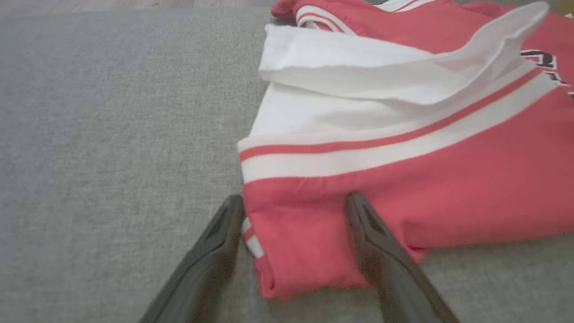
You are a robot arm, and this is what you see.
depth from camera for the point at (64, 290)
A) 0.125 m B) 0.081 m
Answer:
B
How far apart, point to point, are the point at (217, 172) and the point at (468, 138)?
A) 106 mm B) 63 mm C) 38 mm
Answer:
A
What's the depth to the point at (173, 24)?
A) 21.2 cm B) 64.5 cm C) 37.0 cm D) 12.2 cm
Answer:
A
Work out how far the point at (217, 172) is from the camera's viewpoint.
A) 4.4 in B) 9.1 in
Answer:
A
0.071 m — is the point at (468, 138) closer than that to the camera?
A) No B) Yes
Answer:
A
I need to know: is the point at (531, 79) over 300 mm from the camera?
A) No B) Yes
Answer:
A
